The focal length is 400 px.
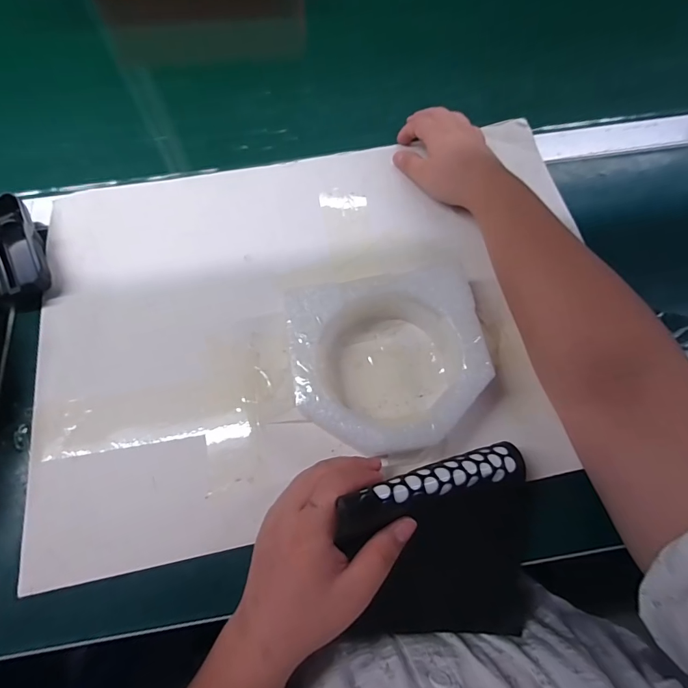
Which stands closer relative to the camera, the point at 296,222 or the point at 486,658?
the point at 486,658

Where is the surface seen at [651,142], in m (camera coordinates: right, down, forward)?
(0.323, -0.212, 0.417)

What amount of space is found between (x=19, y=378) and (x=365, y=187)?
35.1 cm

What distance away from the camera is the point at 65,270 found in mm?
364

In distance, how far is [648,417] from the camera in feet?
0.803

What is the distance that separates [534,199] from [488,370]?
0.156 metres

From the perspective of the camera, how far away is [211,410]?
320 mm

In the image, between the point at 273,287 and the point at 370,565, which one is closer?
the point at 370,565

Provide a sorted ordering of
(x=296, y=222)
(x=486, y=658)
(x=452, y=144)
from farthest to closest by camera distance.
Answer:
(x=296, y=222), (x=452, y=144), (x=486, y=658)

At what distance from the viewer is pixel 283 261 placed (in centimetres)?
37.1

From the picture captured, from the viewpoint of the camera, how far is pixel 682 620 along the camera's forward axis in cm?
20.7

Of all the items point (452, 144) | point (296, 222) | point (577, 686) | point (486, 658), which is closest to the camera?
point (577, 686)

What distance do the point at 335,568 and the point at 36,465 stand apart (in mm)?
247

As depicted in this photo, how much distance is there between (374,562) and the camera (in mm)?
233

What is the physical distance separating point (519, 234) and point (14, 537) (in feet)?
1.445

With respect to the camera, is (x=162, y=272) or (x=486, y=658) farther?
(x=162, y=272)

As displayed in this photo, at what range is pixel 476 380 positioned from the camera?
0.940 feet

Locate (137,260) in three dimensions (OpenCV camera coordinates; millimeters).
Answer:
(-191, -77, 368)

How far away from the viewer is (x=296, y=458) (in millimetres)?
304

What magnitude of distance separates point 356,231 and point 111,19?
535 millimetres

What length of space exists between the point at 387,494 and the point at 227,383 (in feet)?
0.539

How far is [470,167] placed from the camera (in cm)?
33.7

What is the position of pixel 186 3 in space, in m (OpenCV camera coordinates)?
(-0.226, -0.489, 0.570)
